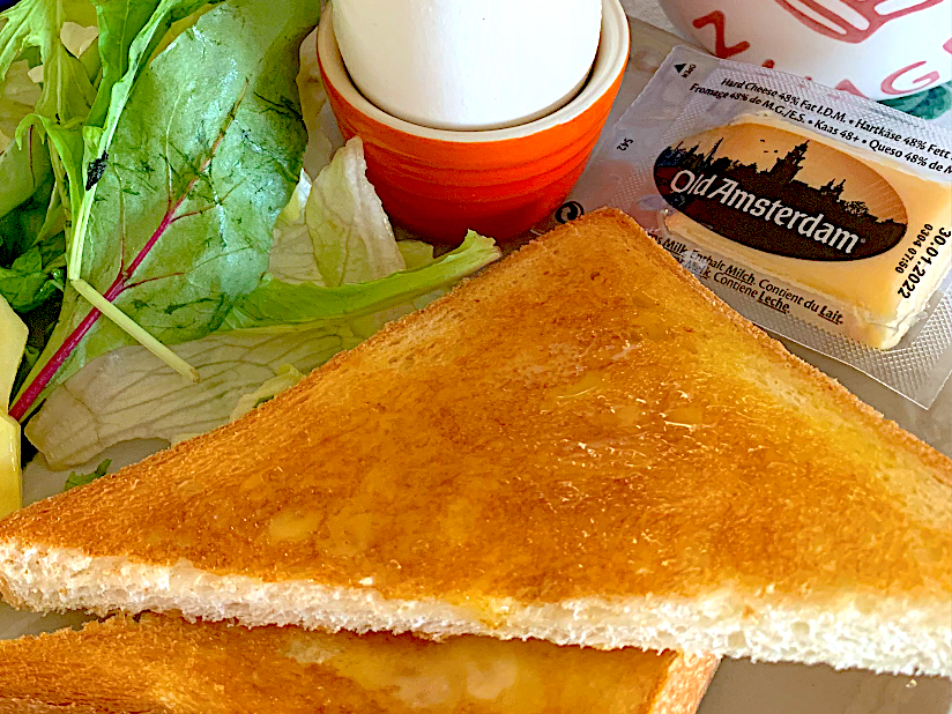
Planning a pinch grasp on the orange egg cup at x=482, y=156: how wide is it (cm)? 5.1 centimeters
